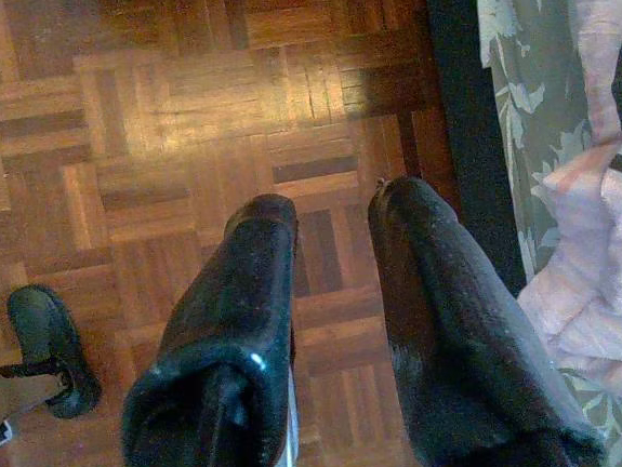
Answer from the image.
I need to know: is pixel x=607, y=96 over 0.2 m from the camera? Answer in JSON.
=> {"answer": true}
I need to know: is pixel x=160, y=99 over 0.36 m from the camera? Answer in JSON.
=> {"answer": true}
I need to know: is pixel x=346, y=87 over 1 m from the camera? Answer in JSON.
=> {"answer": false}
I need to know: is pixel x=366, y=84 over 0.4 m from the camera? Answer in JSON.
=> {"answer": true}
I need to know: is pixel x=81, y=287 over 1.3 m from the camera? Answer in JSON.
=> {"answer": false}
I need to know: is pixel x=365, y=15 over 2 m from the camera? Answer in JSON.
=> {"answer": false}
